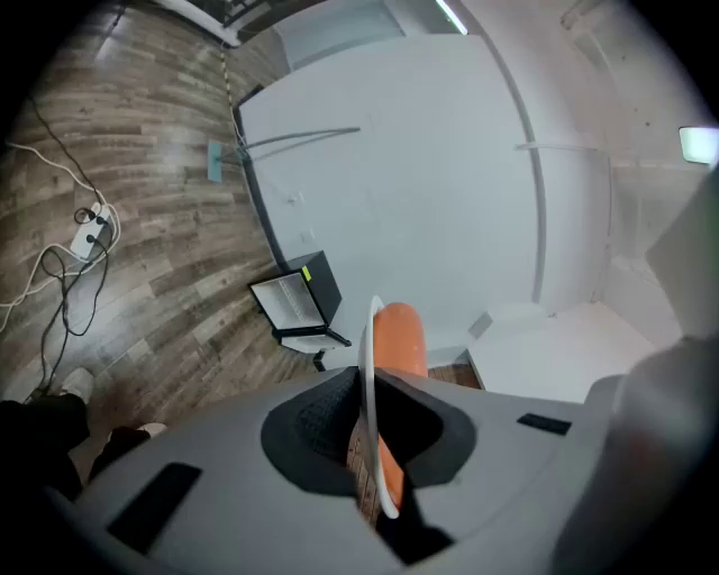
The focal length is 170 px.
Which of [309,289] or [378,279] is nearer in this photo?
[309,289]

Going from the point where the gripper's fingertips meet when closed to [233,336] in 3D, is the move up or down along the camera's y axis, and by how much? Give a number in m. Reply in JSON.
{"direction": "down", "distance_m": 0.247}

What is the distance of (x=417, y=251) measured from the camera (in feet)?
3.64

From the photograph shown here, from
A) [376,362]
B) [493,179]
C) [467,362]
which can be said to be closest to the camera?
[376,362]

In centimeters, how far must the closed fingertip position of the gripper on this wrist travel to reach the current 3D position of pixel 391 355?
1.4

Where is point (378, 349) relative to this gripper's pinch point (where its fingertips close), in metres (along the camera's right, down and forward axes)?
(0.004, -0.008, 0.003)

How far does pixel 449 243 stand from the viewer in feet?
3.43

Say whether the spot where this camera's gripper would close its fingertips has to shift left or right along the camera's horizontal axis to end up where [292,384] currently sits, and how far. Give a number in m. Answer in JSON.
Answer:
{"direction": "left", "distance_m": 0.044}

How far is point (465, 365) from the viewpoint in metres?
1.19

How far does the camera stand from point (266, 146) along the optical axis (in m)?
0.95

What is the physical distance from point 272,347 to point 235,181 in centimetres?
126.5

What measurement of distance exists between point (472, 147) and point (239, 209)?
1.62 meters

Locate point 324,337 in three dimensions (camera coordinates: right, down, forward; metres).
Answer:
(-0.264, 0.374, 1.170)

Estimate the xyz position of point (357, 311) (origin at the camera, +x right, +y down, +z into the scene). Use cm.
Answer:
(-2.6, 21.6, 138.1)

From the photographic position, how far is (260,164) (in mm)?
1008

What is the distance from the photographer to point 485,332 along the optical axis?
1112 mm

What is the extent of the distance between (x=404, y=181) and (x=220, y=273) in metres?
1.25

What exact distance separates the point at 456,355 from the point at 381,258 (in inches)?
39.53

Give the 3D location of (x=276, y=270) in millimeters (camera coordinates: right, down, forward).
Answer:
(-549, -101, 1038)

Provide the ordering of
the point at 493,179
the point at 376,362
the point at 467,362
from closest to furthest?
1. the point at 376,362
2. the point at 493,179
3. the point at 467,362

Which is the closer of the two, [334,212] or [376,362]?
[376,362]

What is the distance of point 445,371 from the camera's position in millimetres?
1220

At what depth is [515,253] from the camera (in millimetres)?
975

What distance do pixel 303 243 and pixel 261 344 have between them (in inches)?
30.94

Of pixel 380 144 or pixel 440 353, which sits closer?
pixel 380 144

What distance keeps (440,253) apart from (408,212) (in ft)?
1.16

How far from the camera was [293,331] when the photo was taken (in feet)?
3.56
